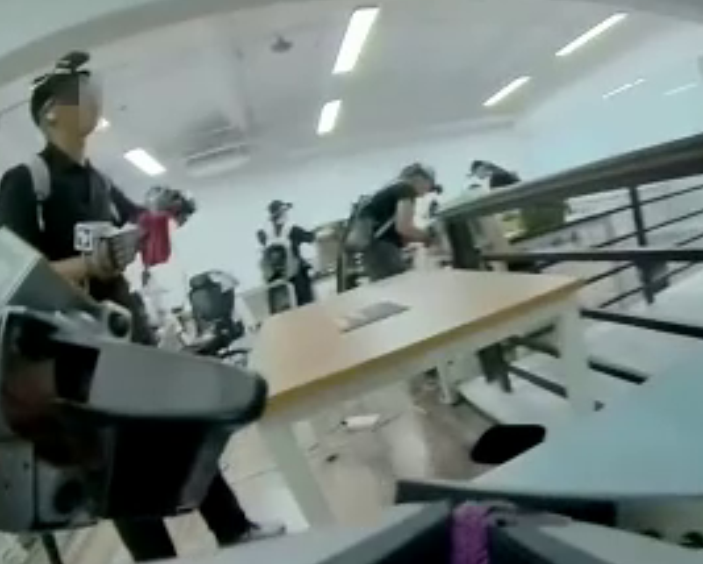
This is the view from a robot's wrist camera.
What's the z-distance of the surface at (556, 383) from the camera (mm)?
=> around 1356 millimeters
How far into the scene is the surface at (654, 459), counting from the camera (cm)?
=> around 22.2 centimeters
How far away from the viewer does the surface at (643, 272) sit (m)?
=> around 2.140 meters
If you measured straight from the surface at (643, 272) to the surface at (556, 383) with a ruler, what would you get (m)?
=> around 1.441 meters
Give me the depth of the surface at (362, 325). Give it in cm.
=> around 108.7 centimeters
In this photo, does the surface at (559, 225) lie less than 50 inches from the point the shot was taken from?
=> no
